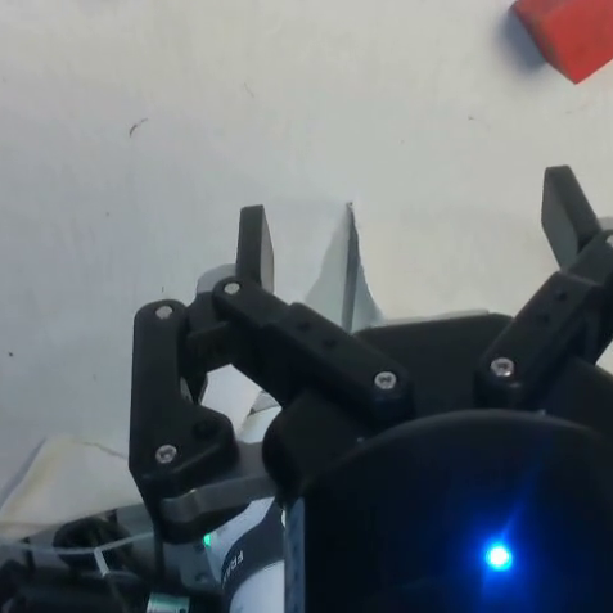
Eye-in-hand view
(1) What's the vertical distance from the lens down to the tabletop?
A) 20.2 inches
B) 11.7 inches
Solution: A) 20.2 inches
